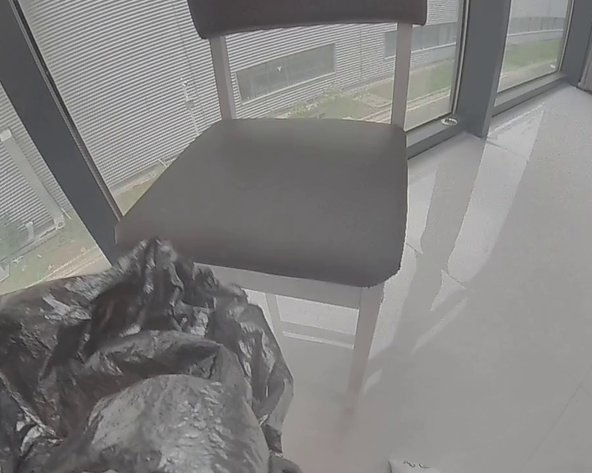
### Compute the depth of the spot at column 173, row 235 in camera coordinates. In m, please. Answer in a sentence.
Relative to the camera, the spot at column 173, row 235 sits at a depth of 0.400 m.

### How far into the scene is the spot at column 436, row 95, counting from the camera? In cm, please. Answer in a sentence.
Relative to the camera, the spot at column 436, row 95 sits at a depth of 135.9 cm.

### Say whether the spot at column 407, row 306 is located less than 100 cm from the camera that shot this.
yes

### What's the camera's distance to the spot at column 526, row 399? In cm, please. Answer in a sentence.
The spot at column 526, row 399 has a depth from the camera of 60.6 cm.

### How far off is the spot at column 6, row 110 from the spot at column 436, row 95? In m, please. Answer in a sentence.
From the spot at column 436, row 95 to the spot at column 6, row 110 it is 1.468 m.

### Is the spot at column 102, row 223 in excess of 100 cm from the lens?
no

